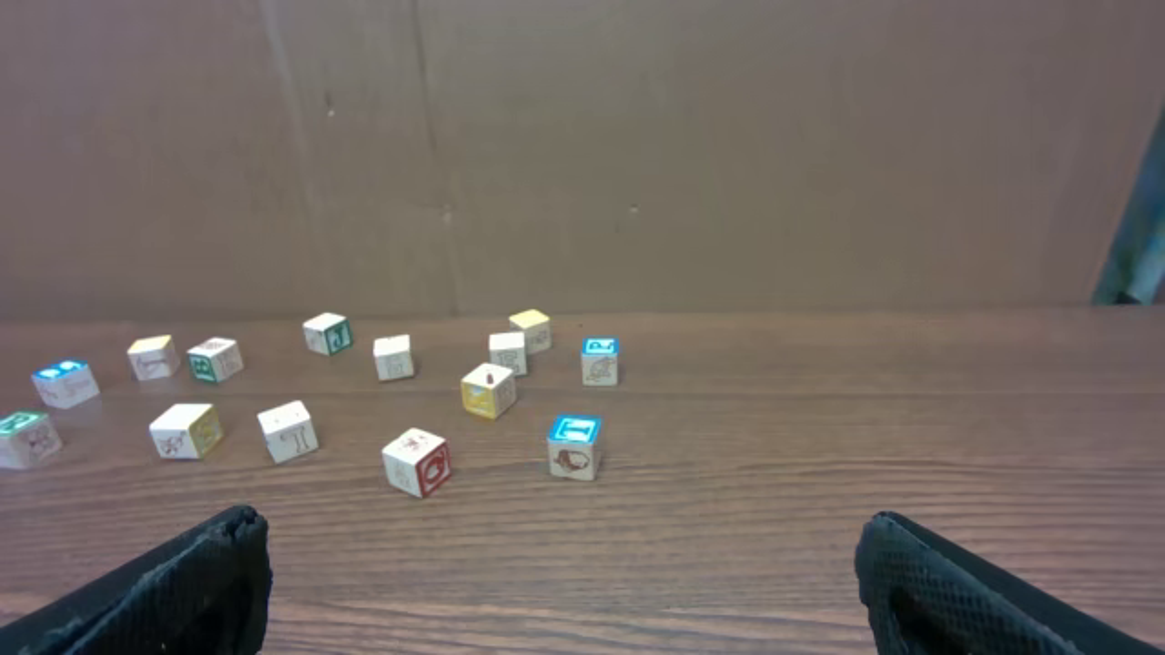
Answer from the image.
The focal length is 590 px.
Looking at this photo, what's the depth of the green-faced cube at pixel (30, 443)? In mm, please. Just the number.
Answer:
436
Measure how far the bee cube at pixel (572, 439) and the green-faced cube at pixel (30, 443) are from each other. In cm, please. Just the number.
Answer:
40.8
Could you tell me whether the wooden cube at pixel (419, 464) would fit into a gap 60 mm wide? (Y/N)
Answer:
Y
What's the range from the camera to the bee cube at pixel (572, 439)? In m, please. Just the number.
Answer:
0.384
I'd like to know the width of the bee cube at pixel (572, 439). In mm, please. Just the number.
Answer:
32
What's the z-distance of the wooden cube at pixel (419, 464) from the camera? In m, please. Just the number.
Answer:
0.374
